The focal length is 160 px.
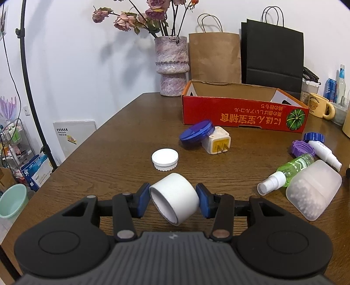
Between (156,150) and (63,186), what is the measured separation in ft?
0.588

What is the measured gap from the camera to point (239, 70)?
55.2cm

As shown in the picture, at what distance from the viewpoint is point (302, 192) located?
0.484 ft

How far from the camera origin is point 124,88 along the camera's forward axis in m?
0.753

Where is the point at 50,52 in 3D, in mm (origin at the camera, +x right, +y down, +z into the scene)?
(-782, -589, 675)

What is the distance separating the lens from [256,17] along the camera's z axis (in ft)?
1.519

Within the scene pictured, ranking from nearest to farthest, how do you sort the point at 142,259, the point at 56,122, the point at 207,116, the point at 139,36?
the point at 142,259 → the point at 207,116 → the point at 139,36 → the point at 56,122

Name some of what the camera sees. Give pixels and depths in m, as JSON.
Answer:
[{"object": "white plug", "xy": [216, 143], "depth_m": 0.264}, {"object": "red cardboard box", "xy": [243, 114], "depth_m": 0.343}, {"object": "white cylindrical jar", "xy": [175, 202], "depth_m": 0.119}]

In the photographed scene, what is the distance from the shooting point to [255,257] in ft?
0.137

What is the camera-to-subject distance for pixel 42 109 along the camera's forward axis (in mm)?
913

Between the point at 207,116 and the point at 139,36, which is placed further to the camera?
the point at 139,36

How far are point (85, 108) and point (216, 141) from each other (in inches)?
34.07

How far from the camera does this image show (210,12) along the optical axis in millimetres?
498

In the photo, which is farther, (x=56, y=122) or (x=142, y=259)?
(x=56, y=122)

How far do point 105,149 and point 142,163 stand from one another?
0.324 ft

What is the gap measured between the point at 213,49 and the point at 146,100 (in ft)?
1.093

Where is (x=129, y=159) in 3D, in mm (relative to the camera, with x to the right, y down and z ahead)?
(-78, 24, 274)

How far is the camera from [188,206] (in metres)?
0.123
